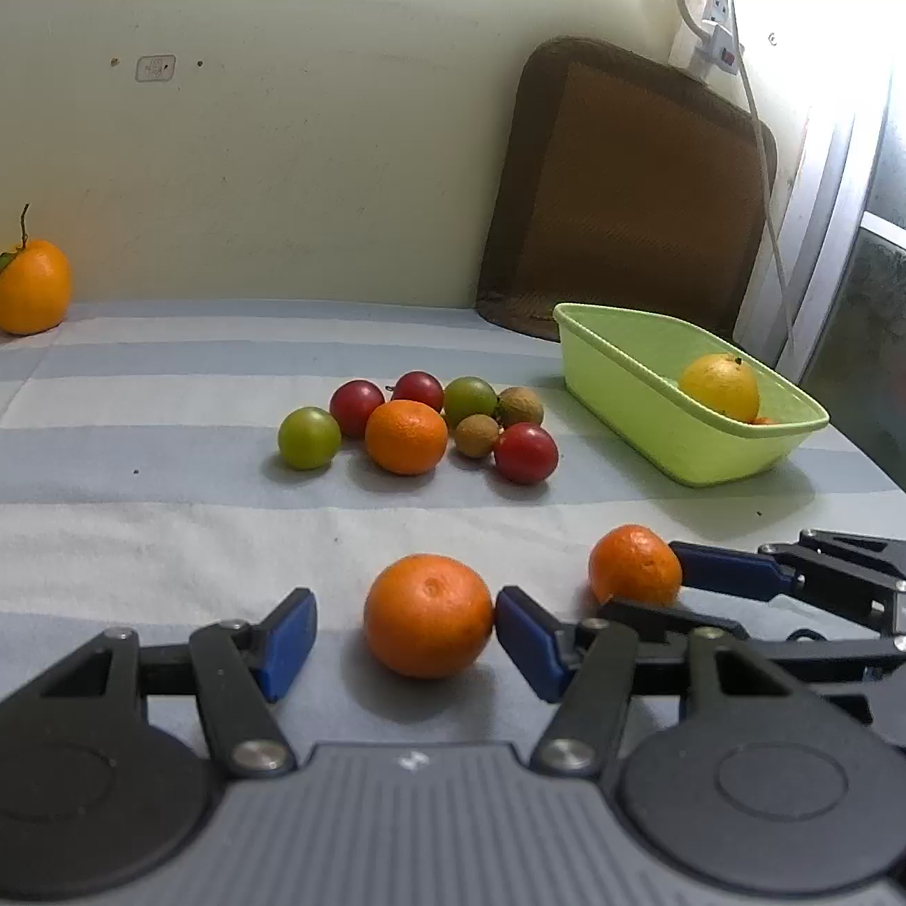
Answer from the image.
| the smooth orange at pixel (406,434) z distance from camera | 22.9 cm |
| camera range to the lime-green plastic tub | 27.2 cm |
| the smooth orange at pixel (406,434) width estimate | 3.7 cm |
